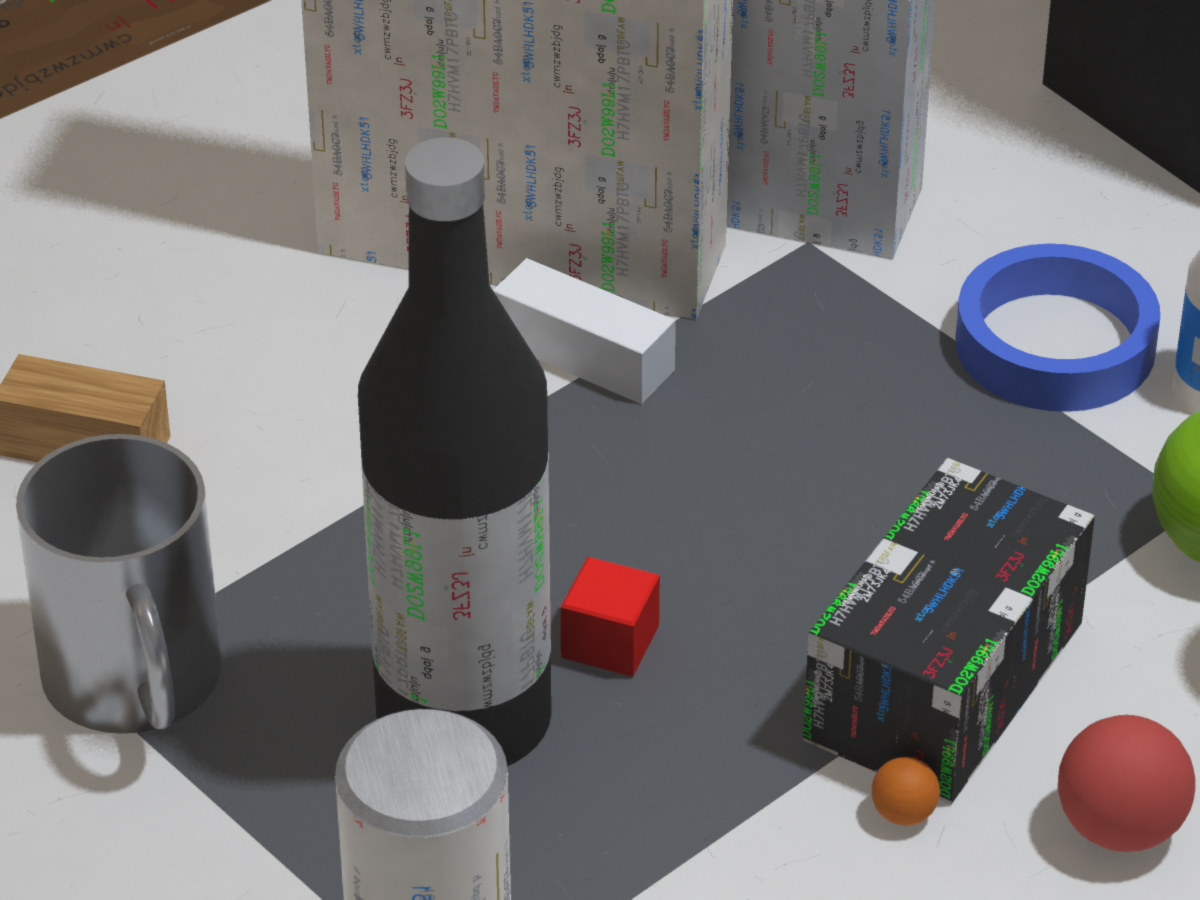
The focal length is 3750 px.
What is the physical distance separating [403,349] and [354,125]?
1.153 feet

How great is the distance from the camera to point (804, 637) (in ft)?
5.441

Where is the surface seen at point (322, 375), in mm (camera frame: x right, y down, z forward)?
(-132, -36, 1789)

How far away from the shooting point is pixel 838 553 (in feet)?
5.571

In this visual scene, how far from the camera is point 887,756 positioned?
5.208 feet

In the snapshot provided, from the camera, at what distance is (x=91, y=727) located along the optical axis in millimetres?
1616

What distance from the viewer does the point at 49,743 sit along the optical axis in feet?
5.287

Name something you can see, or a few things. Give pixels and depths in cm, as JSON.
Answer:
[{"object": "block", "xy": [589, 330], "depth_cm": 176.3}, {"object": "mug", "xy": [124, 609], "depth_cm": 156.6}]

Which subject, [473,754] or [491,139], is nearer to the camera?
[473,754]

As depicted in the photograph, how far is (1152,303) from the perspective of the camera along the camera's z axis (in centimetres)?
179.1

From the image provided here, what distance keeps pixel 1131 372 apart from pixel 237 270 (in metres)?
0.440

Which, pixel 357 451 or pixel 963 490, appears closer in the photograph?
pixel 963 490

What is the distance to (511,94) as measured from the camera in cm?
175.7

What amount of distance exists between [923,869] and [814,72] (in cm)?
42.6

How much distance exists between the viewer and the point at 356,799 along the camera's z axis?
4.670 feet

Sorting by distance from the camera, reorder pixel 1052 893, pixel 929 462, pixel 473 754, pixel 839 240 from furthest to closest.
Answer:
pixel 839 240
pixel 929 462
pixel 1052 893
pixel 473 754

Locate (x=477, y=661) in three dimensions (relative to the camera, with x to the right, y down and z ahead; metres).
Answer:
(-0.051, 0.088, 1.552)

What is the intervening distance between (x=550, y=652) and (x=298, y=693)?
11.8cm
